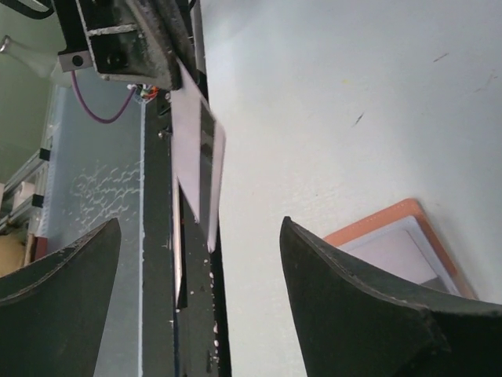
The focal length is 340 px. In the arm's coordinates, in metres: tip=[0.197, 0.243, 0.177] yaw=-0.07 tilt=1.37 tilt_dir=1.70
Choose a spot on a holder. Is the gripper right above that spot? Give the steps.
Holder: pixel (409, 243)
Spot straight below the gripper: (350, 271)
Gap right in the picture ≈ 0.048 m
Gap up in the picture ≈ 0.010 m
Picture right, in the arm's axes = (cos(yaw), sin(yaw)) = (cos(-0.07), sin(-0.07)) = (0.998, -0.070)
Picture up, in the arm's axes = (-sin(yaw), cos(yaw)) = (0.070, 0.998)
Move = gap right × picture right + gap up × picture up = 0.048 × (0.998, -0.070) + 0.010 × (0.070, 0.998) = (0.049, 0.007) m
Target = tip + move = (0.197, 0.243) + (0.049, 0.007) = (0.246, 0.250) m
Distance to move = √(0.049² + 0.007²) = 0.049 m
Lined up (within 0.02 m)? 0.049 ≥ 0.02, so no
